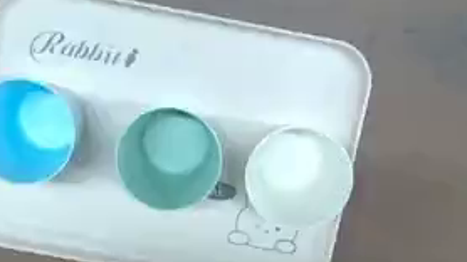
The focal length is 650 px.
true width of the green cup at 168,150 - 81 mm
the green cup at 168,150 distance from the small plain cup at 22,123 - 116 mm
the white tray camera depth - 531 mm
